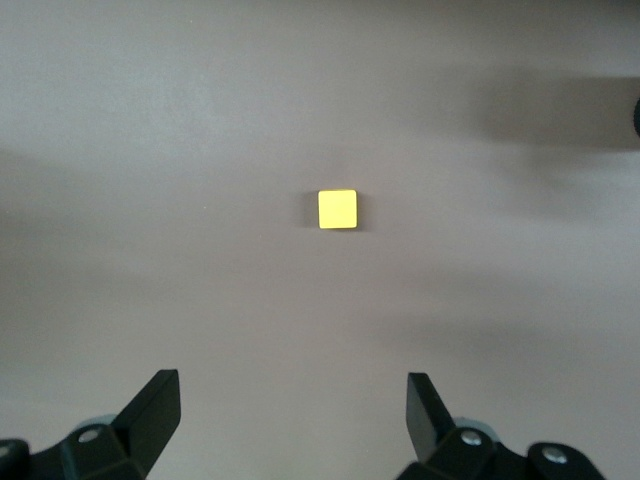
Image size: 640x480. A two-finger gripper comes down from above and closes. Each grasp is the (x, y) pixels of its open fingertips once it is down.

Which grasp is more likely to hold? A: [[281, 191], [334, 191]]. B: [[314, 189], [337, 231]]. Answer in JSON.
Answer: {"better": "B", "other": "finger_hits_object"}

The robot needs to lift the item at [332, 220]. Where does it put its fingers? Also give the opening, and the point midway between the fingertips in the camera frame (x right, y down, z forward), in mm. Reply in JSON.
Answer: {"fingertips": [[313, 206], [363, 206]], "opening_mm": 71, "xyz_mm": [22, -49, 546]}

